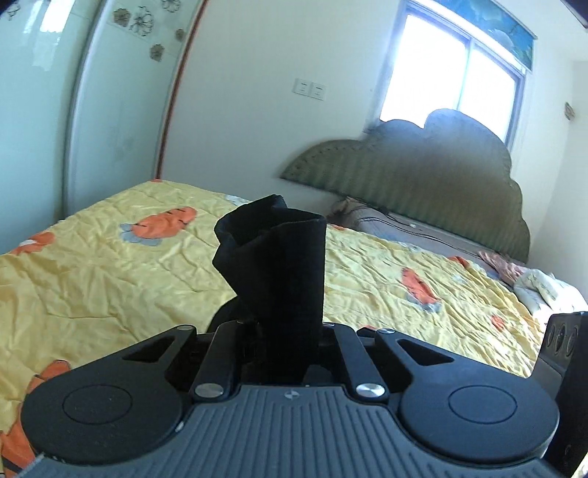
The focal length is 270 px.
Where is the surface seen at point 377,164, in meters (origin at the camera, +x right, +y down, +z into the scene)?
(0.490, -0.458, 1.440)

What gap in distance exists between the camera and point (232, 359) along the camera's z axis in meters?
0.072

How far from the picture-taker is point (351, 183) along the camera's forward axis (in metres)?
1.485

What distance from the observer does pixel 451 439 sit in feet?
0.129

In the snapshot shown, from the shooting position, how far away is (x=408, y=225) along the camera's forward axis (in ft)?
4.462

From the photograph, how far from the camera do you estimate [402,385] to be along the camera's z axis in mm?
66

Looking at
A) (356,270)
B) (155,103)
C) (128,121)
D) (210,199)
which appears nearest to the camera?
(356,270)

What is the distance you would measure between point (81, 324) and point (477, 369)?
0.342m

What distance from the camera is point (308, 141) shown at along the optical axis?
1434mm

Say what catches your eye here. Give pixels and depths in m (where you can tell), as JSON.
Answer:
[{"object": "green padded headboard", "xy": [423, 184], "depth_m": 1.475}, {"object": "window", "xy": [452, 70]}, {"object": "crumpled blanket", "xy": [544, 291]}, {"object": "black pants", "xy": [279, 272]}, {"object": "yellow bedspread", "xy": [103, 265], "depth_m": 0.334}]

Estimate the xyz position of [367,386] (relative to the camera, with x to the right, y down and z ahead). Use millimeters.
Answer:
(19, 36, 61)

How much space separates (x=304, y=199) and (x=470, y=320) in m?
1.174

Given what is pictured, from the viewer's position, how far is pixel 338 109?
1.369m

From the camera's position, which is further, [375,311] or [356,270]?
[356,270]

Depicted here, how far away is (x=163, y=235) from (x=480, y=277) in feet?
3.172

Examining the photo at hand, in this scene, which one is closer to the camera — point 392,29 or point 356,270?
point 356,270

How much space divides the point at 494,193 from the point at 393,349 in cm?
200.4

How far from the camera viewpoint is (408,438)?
4.4 cm
